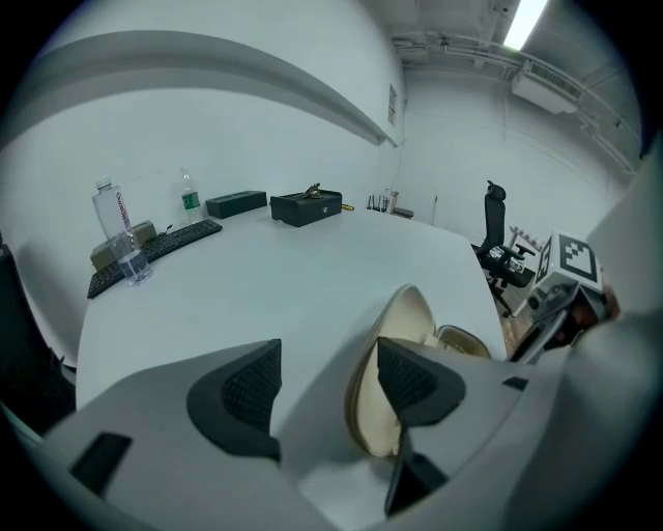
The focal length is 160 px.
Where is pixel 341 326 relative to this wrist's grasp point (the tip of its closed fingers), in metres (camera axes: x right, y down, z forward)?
(0.007, 0.026, 0.084)

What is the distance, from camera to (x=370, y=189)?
216.9 cm

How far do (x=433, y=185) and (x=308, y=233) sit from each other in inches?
114.06

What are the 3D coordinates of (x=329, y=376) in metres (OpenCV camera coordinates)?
(0.000, 0.115, 0.139)

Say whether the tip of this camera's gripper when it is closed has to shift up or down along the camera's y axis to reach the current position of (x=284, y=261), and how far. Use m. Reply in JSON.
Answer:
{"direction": "up", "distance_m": 0.059}

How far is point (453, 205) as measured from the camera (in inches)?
86.50

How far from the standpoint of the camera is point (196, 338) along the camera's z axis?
0.497ft

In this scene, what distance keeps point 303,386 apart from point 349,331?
85 millimetres

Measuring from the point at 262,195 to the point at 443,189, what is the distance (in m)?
2.899

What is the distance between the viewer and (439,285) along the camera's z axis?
0.265 meters

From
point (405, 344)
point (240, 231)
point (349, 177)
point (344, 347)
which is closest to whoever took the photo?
point (405, 344)

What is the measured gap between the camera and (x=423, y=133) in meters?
1.913

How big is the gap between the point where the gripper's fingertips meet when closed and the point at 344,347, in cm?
7.3

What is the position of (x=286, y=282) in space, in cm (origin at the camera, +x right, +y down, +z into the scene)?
(-7.3, 3.0, 25.8)

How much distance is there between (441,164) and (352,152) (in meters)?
1.803

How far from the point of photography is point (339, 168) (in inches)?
53.14

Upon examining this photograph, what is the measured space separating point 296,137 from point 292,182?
0.297 m

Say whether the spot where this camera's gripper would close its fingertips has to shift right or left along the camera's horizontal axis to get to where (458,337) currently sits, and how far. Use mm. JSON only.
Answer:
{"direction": "right", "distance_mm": 156}

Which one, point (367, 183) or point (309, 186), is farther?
point (367, 183)

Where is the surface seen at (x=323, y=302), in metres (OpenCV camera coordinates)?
(-0.009, 0.056, 0.227)

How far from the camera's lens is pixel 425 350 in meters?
0.063

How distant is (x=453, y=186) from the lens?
2.063 metres

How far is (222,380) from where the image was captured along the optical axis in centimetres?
4.2

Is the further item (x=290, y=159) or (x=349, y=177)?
(x=349, y=177)

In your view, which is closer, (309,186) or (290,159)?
(290,159)

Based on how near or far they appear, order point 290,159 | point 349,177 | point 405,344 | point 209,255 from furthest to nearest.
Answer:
point 349,177, point 290,159, point 209,255, point 405,344

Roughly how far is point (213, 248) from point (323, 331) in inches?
13.88
